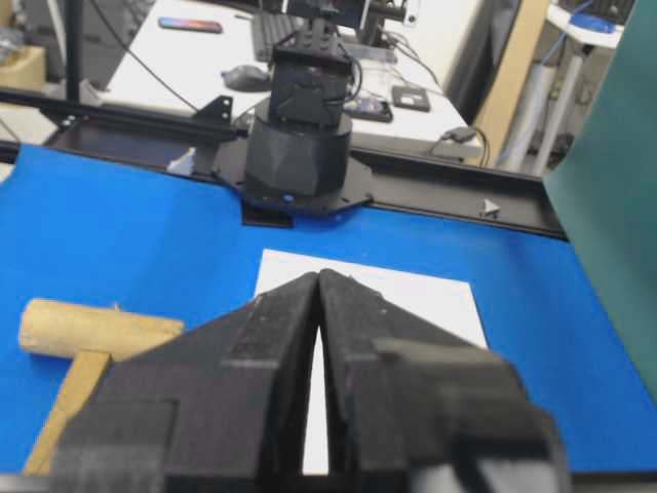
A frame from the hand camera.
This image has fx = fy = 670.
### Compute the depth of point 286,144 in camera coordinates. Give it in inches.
24.5 in

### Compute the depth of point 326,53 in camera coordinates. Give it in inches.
22.4 in

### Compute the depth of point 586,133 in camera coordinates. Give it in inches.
28.1 in

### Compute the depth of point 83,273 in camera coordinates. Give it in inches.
21.5 in

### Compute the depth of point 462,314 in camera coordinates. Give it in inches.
23.2 in

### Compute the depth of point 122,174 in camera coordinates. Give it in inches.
26.9 in

